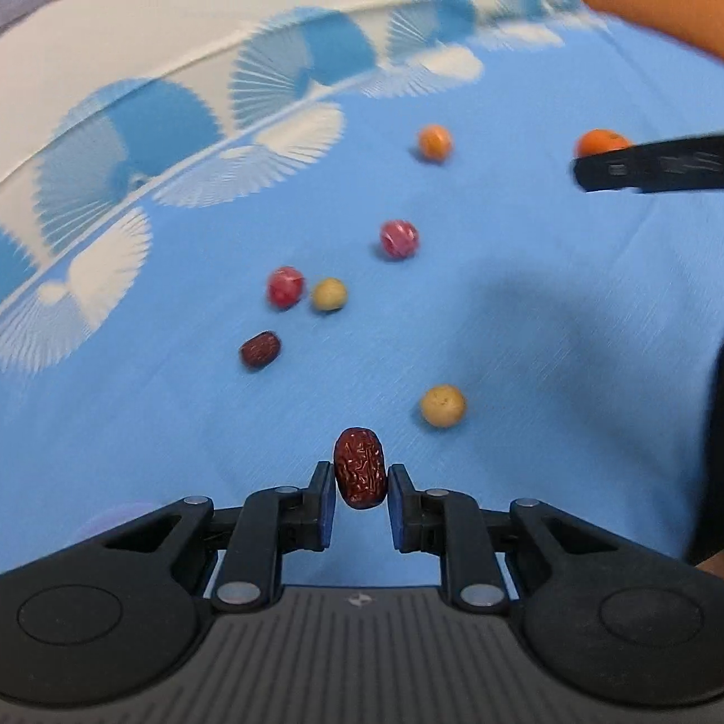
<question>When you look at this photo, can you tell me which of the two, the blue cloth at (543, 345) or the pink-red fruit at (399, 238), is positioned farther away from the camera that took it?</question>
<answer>The pink-red fruit.</answer>
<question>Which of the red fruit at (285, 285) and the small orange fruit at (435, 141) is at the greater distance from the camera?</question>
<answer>The small orange fruit.</answer>
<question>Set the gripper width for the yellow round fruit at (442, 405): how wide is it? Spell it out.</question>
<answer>Twenty-seven millimetres.</answer>
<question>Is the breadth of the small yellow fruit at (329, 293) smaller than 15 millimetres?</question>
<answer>No.</answer>
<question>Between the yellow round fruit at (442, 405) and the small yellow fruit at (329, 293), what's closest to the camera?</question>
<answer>The yellow round fruit.</answer>
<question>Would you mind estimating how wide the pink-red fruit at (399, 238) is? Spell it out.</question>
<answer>Thirty-one millimetres.</answer>
